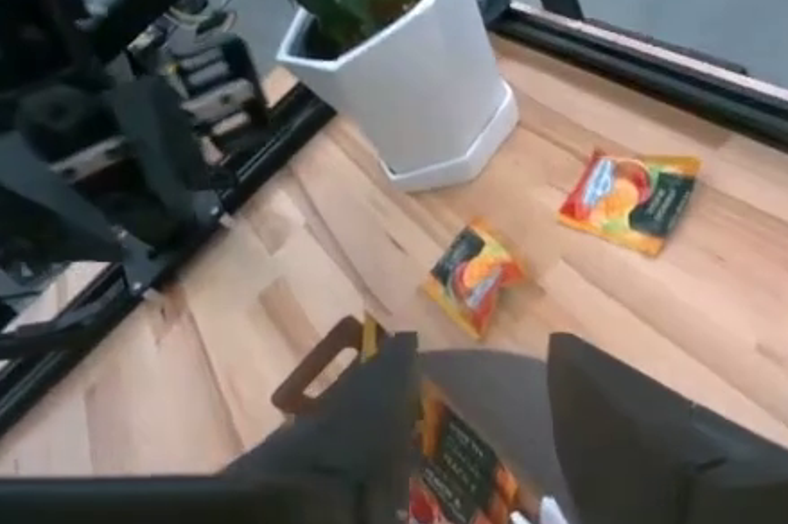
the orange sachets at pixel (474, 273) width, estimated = 61mm
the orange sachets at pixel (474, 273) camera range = 390mm
